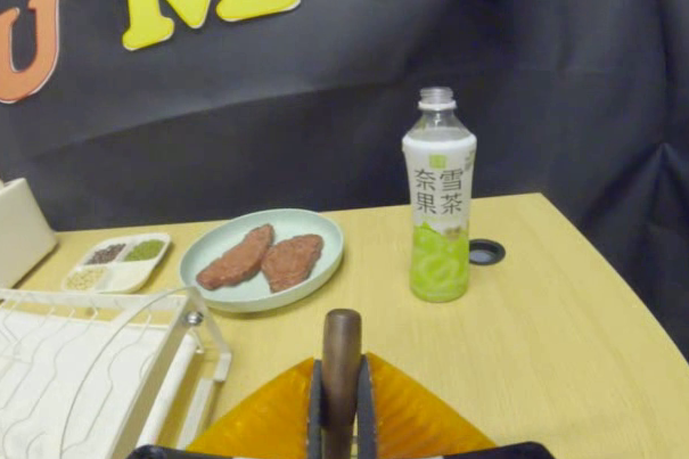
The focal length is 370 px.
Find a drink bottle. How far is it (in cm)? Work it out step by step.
Position in the image: (439, 195)
Endpoints: (410, 194), (472, 194)
Apparent size = 472 − 410 = 62 px
Real size ≈ 4.8 cm
Distance from the camera = focal length × real size ÷ apparent size = 370 × 4.8 ÷ 62 = 28.6 cm
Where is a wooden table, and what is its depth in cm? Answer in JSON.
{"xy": [572, 367], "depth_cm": 22.9}
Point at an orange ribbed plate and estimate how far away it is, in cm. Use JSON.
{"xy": [417, 421], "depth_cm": 9.3}
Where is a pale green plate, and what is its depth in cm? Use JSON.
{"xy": [263, 259], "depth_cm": 40.9}
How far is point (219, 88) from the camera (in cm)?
55.0
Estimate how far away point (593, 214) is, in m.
0.603
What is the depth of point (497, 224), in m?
0.461
